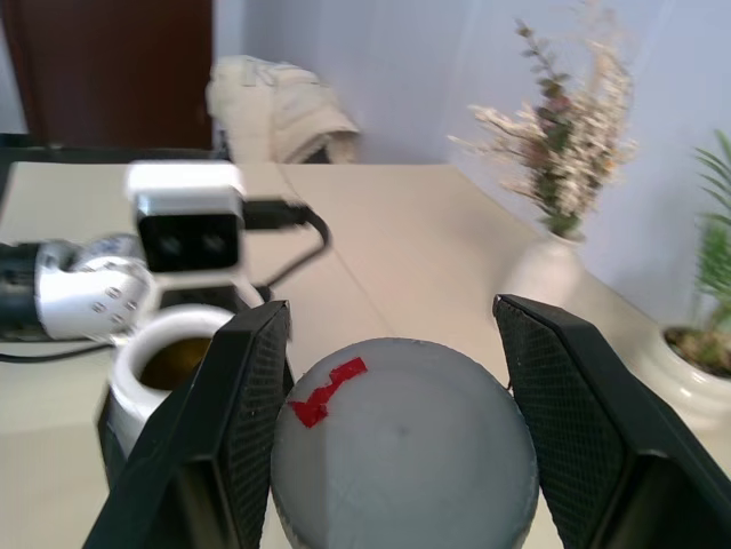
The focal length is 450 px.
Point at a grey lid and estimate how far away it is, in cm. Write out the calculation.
Pixel: (419, 456)
Endpoints: (274, 443), (531, 443)
Size in pixels = 531 - 274 = 257 px
Actual size ≈ 4.6 cm
Distance = focal length × actual size / size in pixels = 450 × 4.6 / 257 = 8.1 cm
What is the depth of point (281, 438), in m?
0.081
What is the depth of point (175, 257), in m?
0.190
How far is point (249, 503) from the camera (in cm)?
6.8
